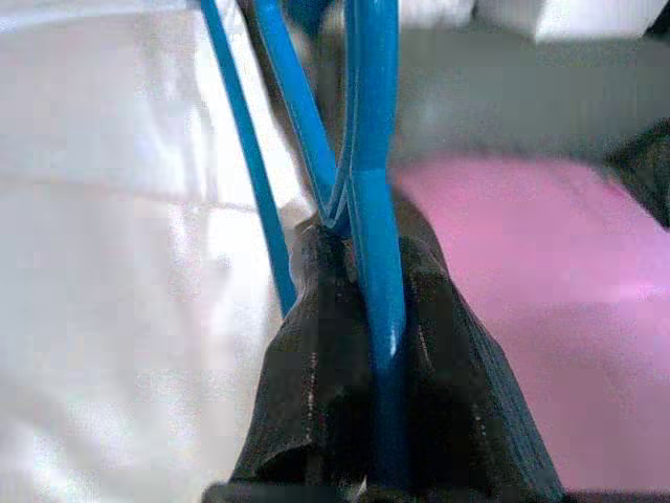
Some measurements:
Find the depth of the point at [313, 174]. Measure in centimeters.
10.5

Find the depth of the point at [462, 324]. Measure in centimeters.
6.2

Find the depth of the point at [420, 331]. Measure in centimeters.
6.1

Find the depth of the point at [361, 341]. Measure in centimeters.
6.1

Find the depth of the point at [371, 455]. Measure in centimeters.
6.1

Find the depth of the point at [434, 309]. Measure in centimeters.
6.4

